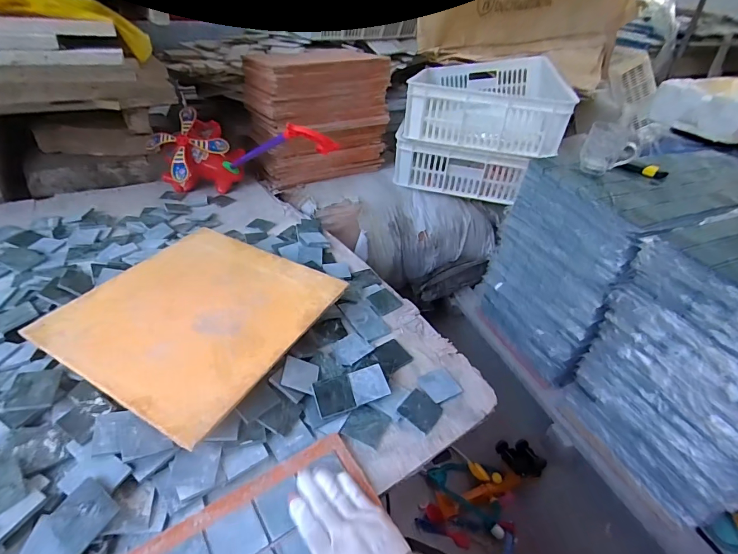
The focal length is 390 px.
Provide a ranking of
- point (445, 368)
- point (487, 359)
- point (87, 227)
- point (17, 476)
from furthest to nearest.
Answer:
point (487, 359)
point (87, 227)
point (445, 368)
point (17, 476)

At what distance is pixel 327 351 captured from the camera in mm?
601

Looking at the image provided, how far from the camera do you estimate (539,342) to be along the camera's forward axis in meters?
1.065

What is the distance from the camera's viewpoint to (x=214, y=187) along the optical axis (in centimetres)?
104.7

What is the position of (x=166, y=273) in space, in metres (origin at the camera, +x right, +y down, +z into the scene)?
(-0.332, -0.005, 0.645)

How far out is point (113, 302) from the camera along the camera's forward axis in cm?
58.8

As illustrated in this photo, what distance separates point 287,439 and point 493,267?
834 mm

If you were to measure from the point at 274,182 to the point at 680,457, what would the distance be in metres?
1.153

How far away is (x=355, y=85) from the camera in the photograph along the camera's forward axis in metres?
1.019

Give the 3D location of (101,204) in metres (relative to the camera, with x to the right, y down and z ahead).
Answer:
(-0.633, -0.172, 0.931)

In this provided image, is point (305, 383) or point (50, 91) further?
point (50, 91)

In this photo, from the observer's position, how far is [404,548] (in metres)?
0.381

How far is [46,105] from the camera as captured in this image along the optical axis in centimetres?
87.7

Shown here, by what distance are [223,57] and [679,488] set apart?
5.698ft

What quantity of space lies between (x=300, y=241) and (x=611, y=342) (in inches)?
28.22

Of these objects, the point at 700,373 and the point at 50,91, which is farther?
the point at 50,91

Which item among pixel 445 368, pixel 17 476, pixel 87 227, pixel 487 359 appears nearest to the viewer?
pixel 17 476

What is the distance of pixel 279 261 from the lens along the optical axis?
2.253 feet

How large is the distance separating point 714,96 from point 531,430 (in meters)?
1.185

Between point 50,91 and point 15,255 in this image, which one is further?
point 50,91

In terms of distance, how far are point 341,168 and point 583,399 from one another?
35.34 inches

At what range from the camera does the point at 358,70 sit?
0.989 meters

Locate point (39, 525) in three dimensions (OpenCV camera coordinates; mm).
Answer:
(-329, 248, 391)
